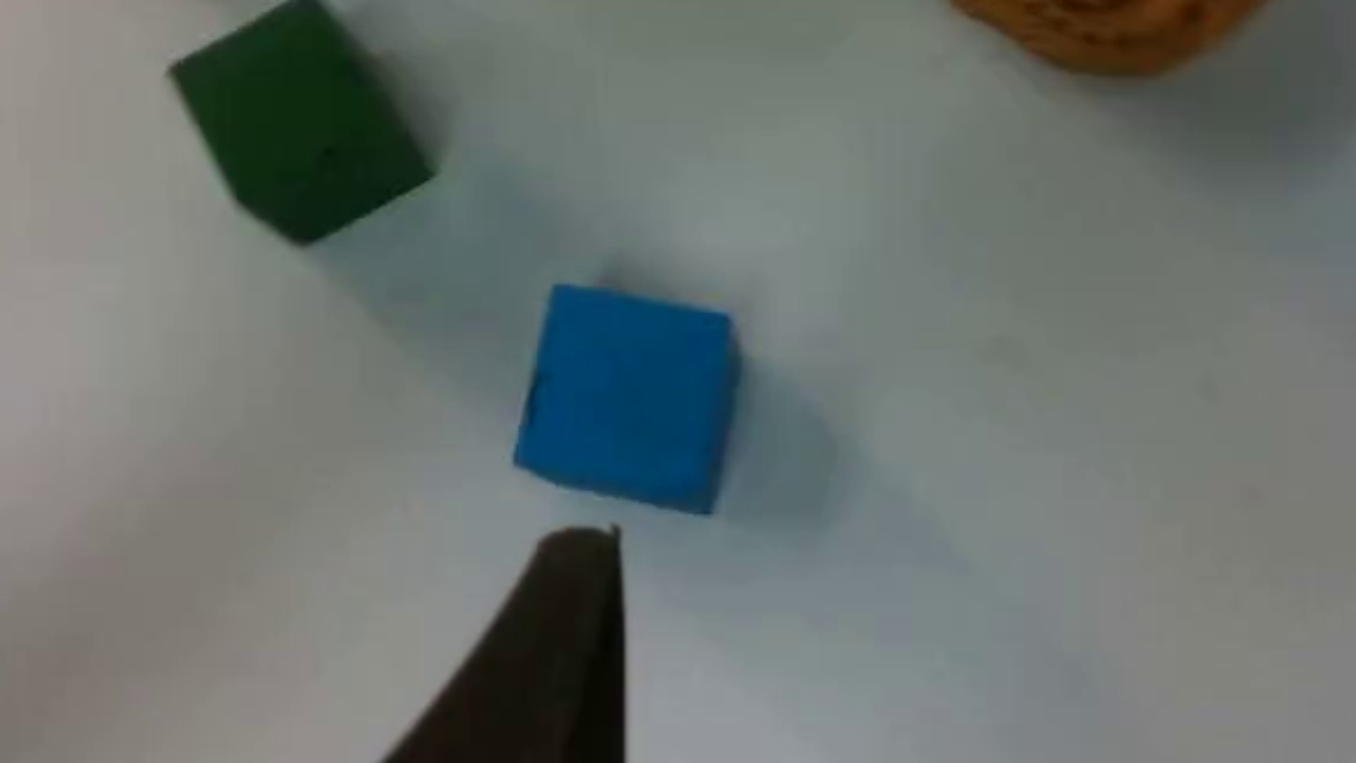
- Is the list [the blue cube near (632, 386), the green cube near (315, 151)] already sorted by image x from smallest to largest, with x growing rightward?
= no
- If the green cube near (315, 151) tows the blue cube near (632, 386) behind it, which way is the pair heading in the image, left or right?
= left
